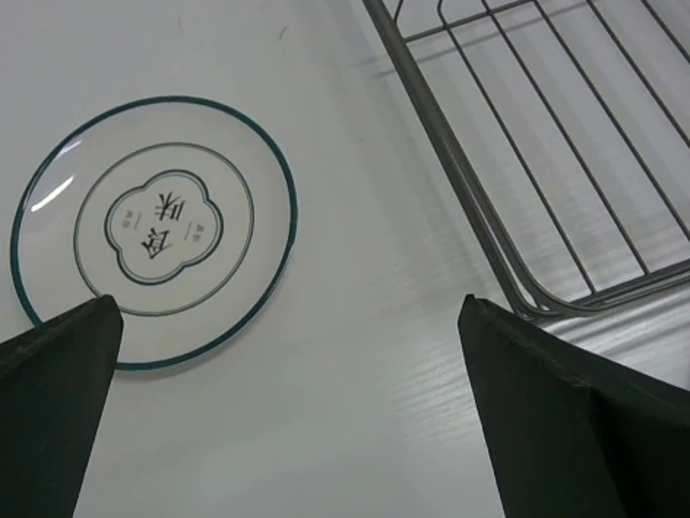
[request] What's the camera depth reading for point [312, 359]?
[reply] approximately 32.4cm
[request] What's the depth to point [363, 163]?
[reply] approximately 36.5cm
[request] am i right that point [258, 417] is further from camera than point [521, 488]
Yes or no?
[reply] yes
